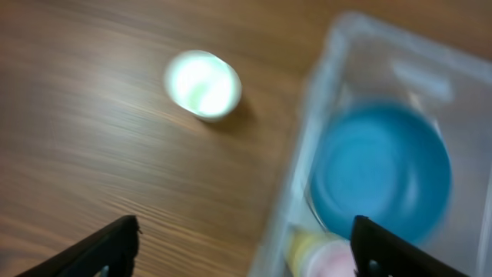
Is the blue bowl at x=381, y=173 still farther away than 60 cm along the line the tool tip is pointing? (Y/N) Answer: N
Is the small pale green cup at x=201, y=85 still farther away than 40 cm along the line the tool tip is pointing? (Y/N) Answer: N
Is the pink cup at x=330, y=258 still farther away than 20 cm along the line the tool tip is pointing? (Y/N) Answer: N
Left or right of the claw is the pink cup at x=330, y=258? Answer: Right for the pink cup at x=330, y=258.
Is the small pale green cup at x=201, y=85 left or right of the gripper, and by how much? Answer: About 56 mm left.
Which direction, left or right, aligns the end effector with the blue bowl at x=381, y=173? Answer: Right, that's it.
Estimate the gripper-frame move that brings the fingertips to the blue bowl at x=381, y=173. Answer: Shift 203 mm right, 139 mm down and 244 mm forward.
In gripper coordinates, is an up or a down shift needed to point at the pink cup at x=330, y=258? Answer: In the tool frame, pointing straight at the pink cup at x=330, y=258 requires the gripper to move down.
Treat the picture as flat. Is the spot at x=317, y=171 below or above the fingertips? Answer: The spot at x=317, y=171 appears above the fingertips in the picture.
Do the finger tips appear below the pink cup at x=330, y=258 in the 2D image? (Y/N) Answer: N.
